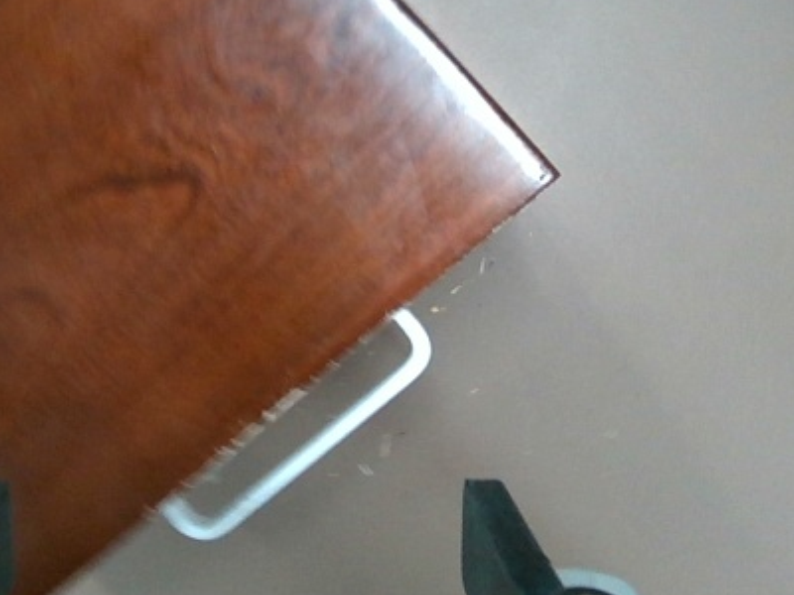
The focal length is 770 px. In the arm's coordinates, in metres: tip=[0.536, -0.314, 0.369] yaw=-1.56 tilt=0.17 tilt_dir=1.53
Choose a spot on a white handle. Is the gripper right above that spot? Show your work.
White handle: pixel (302, 459)
Where the gripper would land: (328, 323)
Error right in the image ≈ -0.044 m
Error up in the image ≈ -0.146 m
Image right, in the arm's axes = (cos(yaw), sin(yaw)) = (cos(-1.56), sin(-1.56)) = (0.011, -1.000)
Image up, in the arm's axes = (-sin(yaw), cos(yaw)) = (1.000, 0.011)
Move = error right × image right + error up × image up = -0.044 × (0.011, -1.000) + (-0.146) × (1.000, 0.011) = (-0.146, 0.042) m
New position = tip + move = (0.536, -0.314) + (-0.146, 0.042) = (0.390, -0.272) m
Length of the move = √((-0.146)² + 0.042²) = 0.152 m
Lined up (within 0.02 m)? 0.152 ≥ 0.02, so no
